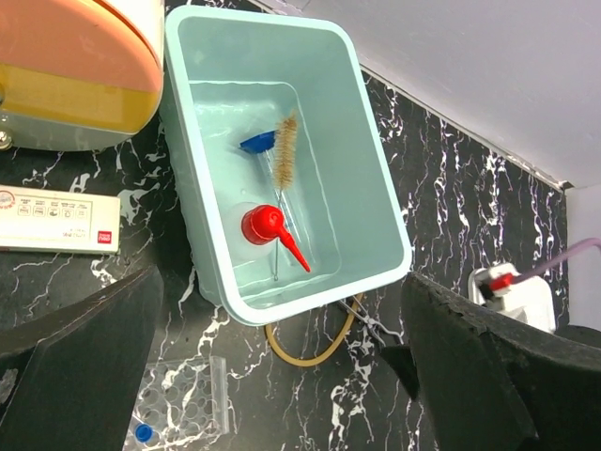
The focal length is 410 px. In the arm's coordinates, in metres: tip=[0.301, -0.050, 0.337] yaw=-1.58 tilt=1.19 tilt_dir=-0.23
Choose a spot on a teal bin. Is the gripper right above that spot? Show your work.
Teal bin: at (257, 66)
Where the gripper would land: (132, 316)
Error right in the picture ~ 0.099 m
Error up in the picture ~ 0.285 m
Picture right, in the arm's axes = (cos(yaw), sin(yaw)) = (cos(-1.58), sin(-1.58)) = (-0.009, -1.000)
Picture up, in the arm's axes = (-sin(yaw), cos(yaw)) = (1.000, -0.009)
Move = error right * picture right + error up * picture up = 0.099 * (-0.009, -1.000) + 0.285 * (1.000, -0.009) = (0.284, -0.102) m
Target = tip + move = (0.301, -0.050) + (0.284, -0.102) = (0.585, -0.152) m
Distance to move = sqrt(0.284**2 + (-0.102)**2) = 0.302 m
Lined up (within 0.02 m)? 0.302 >= 0.02, so no
